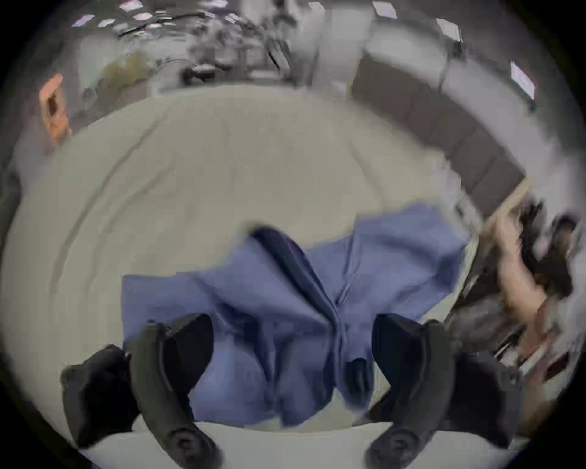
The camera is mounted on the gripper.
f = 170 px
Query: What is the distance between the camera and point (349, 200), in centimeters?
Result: 28.6 cm
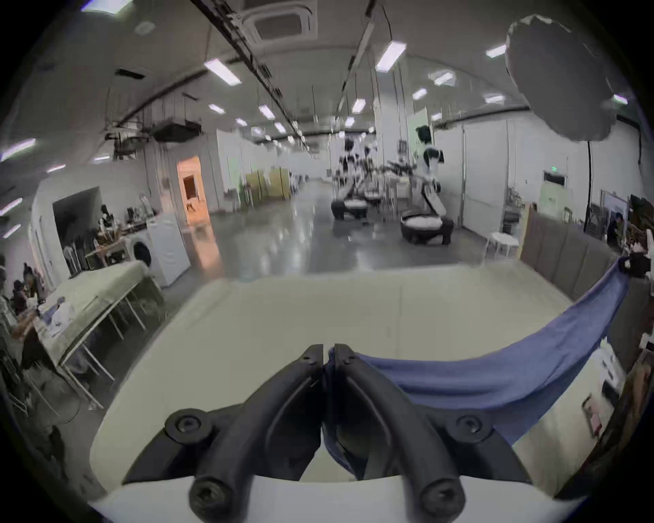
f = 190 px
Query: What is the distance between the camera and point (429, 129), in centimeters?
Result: 186.7 cm
